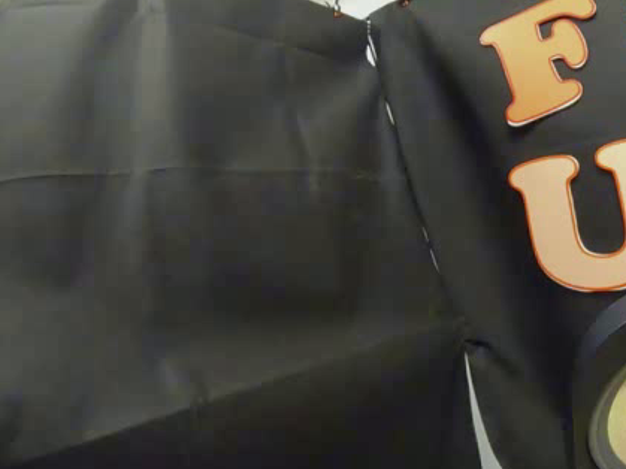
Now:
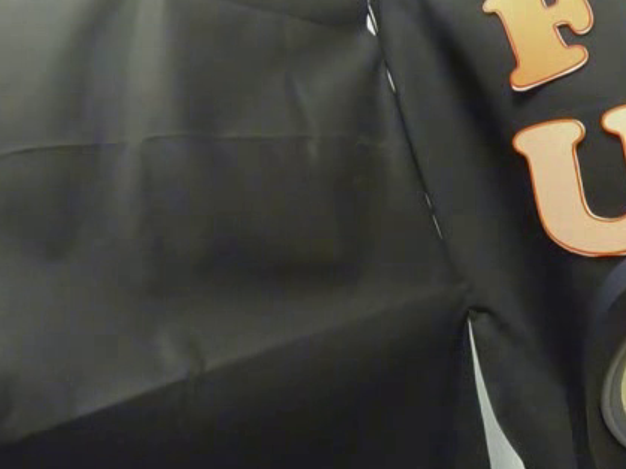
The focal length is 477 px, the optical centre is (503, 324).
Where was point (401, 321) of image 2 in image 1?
[398, 353]
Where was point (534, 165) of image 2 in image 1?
[529, 200]
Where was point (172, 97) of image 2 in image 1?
[177, 129]
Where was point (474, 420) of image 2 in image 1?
[470, 451]
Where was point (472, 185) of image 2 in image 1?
[469, 221]
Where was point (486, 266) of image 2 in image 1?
[482, 298]
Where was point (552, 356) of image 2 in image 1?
[546, 386]
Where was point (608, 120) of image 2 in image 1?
[602, 156]
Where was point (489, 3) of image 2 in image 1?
[486, 35]
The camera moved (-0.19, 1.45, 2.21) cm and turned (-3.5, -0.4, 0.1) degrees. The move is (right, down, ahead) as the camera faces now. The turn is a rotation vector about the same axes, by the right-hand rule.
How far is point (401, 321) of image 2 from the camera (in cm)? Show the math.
Match in image 1: (398, 353)
Lens distortion: small
Without the rotation = (398, 353) rotated by (3.5, 0.4, -0.1) degrees = (402, 324)
Shift in y = 324 − 321 = 3 px, too small to triangulate
Depth ≈ 90.9 cm
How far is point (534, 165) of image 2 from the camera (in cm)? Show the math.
Match in image 1: (529, 200)
Lens distortion: too large to triangulate
Depth ≈ 91.3 cm
